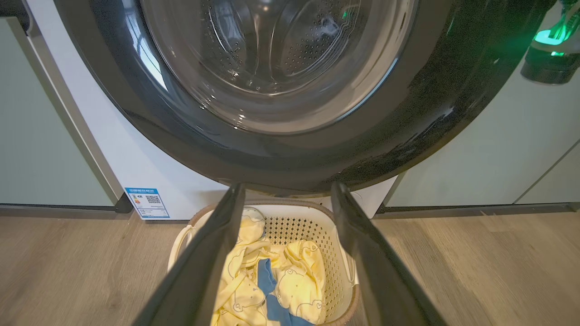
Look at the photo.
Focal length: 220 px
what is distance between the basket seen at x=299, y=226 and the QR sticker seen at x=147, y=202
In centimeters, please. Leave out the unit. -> 34.4
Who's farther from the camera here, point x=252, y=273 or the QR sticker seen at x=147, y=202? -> QR sticker seen at x=147, y=202
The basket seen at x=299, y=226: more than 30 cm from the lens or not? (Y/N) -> Y
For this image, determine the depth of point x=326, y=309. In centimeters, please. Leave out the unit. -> 37.5
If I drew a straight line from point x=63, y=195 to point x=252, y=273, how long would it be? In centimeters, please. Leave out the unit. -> 44.6
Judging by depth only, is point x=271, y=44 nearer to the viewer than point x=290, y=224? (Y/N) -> Y
